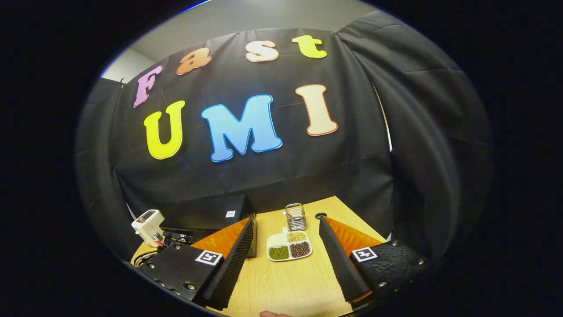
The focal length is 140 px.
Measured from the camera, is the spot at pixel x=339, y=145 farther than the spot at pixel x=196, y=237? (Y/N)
Y.

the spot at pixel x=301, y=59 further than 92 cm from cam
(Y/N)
N.

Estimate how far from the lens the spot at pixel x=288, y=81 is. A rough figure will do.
Around 58 cm.

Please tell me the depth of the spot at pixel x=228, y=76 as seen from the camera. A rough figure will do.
Around 54 cm.

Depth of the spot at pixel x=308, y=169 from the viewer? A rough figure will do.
Around 68 cm.

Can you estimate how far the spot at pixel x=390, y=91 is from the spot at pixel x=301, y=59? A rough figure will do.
Around 51 cm.

